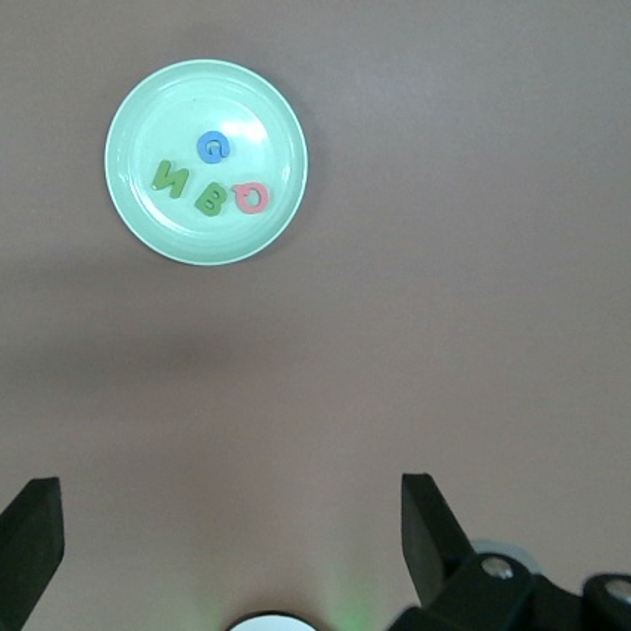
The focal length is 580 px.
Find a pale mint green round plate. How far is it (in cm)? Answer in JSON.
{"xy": [204, 148], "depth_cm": 58.0}
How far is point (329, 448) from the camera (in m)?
0.646
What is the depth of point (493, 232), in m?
0.600
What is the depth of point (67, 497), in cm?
65.7
